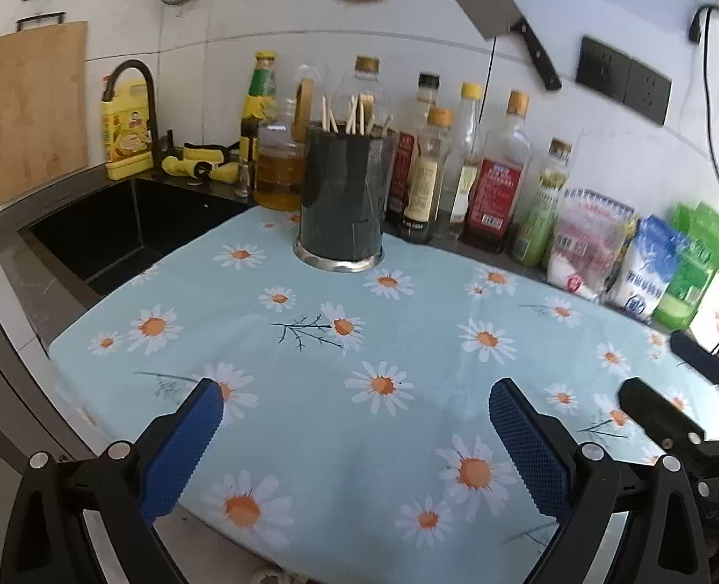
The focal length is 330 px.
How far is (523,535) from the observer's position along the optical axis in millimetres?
160

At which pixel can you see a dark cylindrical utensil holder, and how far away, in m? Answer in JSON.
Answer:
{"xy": [342, 196], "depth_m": 0.348}

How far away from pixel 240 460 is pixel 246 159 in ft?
1.761

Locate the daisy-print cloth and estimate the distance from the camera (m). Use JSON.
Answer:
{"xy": [409, 347], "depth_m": 0.305}

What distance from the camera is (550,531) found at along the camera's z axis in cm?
16.0

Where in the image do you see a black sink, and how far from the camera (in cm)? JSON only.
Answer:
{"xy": [108, 229], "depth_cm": 59.7}

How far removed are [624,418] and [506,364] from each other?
0.158m

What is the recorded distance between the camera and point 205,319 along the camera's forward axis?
0.295m

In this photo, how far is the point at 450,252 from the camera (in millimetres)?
481

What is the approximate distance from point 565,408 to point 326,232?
0.319m

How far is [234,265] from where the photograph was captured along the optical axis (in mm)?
374

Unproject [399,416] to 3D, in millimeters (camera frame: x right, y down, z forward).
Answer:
(31, 95, 241)

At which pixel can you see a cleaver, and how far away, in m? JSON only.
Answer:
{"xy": [494, 20], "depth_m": 0.345}

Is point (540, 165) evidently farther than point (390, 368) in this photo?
Yes

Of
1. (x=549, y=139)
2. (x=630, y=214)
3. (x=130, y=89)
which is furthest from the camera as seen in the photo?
(x=130, y=89)

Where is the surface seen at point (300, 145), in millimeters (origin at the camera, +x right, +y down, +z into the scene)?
(-89, -224, 466)

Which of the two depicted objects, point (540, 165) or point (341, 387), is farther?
point (540, 165)

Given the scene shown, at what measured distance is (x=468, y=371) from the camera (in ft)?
0.946

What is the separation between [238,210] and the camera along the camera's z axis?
541mm

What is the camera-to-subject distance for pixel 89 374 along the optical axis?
212 mm

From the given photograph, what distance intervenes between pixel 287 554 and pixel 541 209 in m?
0.509
